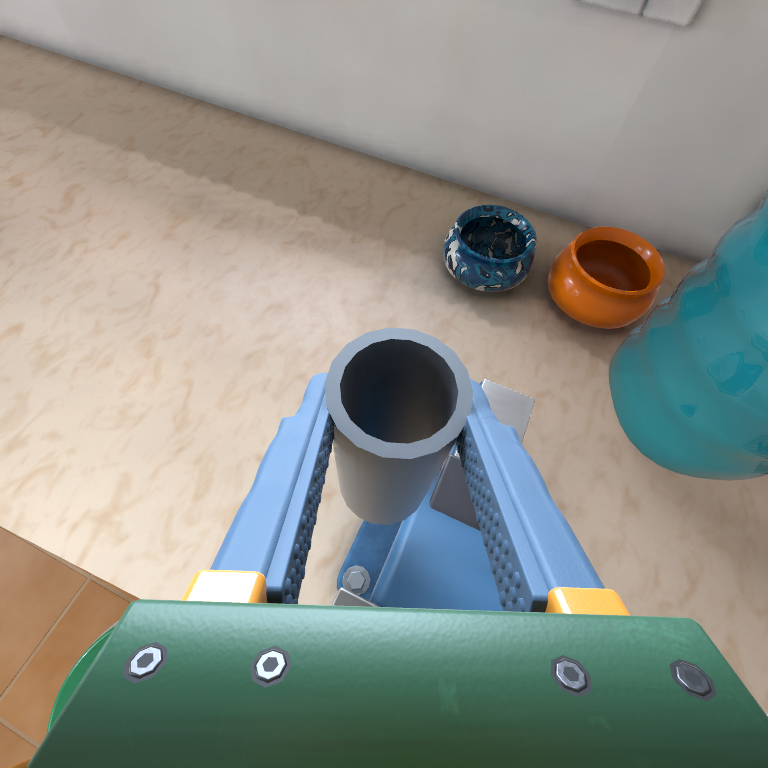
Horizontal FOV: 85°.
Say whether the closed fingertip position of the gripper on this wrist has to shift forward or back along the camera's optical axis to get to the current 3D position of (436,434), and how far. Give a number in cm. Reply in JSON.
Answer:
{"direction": "back", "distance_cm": 3.6}

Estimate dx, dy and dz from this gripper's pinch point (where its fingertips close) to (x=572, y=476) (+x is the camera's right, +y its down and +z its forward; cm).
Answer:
(19.2, 9.2, 26.6)

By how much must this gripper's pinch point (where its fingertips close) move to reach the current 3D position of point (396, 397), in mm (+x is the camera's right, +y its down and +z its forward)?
(1, 2, 21)

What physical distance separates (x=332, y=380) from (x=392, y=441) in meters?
0.106

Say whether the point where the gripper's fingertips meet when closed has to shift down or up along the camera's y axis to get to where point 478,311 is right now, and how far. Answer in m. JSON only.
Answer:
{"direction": "up", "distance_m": 0.097}

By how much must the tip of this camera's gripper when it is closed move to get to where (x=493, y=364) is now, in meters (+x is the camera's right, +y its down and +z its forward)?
(0.126, -0.028, 0.328)

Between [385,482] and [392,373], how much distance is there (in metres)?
0.044

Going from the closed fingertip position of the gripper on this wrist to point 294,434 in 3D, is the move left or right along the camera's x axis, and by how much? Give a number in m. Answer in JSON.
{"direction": "left", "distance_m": 0.030}

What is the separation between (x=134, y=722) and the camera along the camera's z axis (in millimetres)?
45

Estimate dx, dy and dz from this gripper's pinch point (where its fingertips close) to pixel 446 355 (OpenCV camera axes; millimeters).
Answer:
(18, -14, -21)

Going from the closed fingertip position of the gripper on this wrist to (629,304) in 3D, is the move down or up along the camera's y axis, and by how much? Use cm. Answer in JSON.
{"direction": "up", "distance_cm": 9.6}

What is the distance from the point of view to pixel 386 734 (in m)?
0.045

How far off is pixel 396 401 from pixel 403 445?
0.210 feet

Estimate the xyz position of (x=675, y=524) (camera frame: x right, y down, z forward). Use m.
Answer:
(0.291, 0.140, 0.415)

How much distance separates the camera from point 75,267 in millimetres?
539

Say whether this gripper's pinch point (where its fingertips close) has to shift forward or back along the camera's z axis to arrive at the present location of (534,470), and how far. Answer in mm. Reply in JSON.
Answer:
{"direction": "back", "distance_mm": 60}

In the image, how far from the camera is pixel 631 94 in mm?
475

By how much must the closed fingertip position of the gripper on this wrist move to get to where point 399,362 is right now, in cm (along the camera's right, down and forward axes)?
(0.2, -1.3, -0.5)

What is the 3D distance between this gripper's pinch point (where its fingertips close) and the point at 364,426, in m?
0.047

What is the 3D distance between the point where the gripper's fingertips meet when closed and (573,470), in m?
0.343
